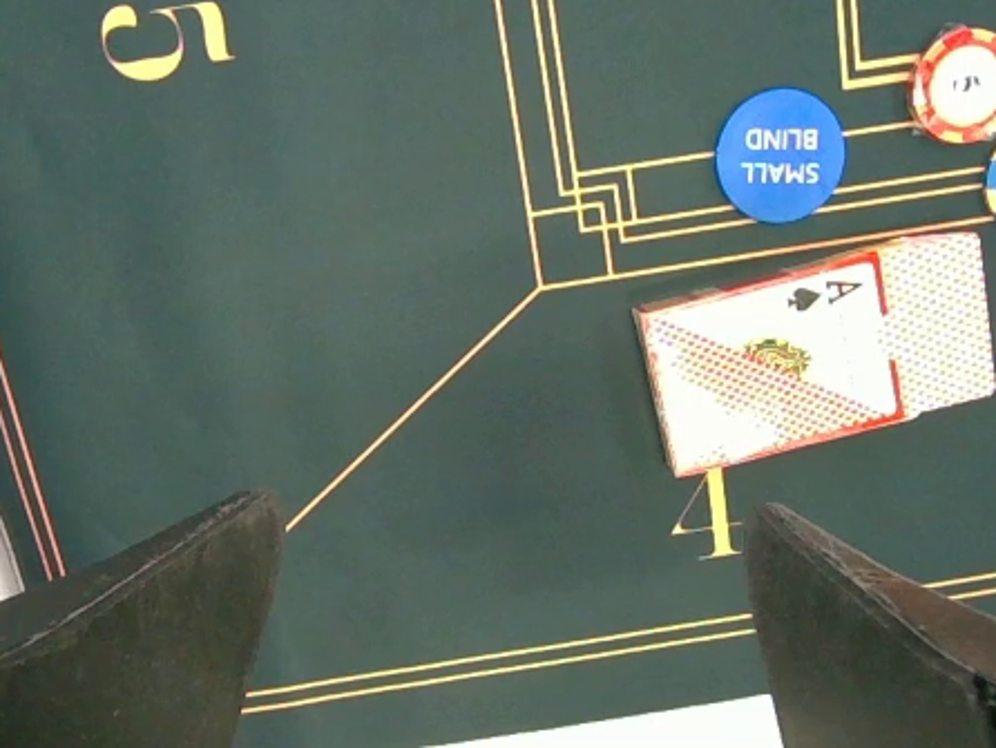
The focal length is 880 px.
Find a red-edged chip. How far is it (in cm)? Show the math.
Position in the image: (968, 85)
Edge pixels: (966, 27), (966, 141)
Span in the image = 141 - 27 = 114 px
Real span: about 4.0 cm
Distance = focal length * real span / span in the image = 880 * 4.0 / 114 = 30.9 cm
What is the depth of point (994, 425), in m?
0.36
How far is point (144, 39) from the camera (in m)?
0.31
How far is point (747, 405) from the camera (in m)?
0.33
